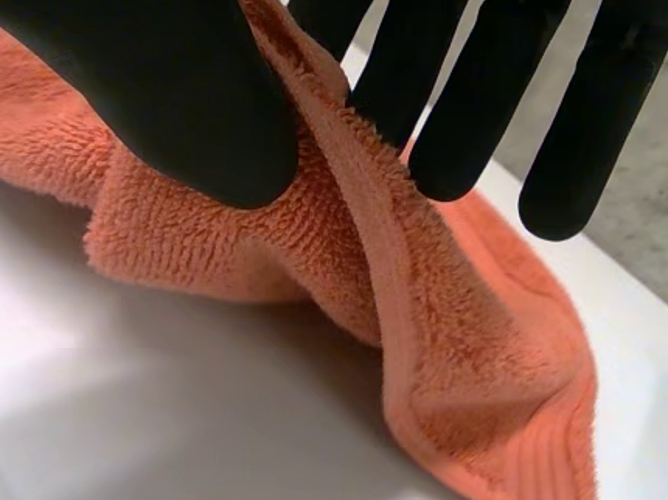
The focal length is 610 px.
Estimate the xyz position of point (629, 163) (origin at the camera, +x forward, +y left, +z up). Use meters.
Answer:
(0.550, -0.275, 0.080)

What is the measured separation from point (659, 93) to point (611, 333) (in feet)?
0.825

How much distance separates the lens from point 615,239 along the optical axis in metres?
0.567

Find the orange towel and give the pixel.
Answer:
[463,348]

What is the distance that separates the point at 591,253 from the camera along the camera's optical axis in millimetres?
538

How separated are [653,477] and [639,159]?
0.335m

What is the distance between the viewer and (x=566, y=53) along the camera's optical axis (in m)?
0.570

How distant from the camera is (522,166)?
2.019ft

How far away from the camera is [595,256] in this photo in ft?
1.761

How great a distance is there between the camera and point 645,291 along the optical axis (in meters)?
0.528

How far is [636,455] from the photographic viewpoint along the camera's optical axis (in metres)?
0.310

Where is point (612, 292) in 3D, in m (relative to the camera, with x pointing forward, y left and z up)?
(0.480, -0.223, -0.034)

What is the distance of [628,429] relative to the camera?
0.325 meters
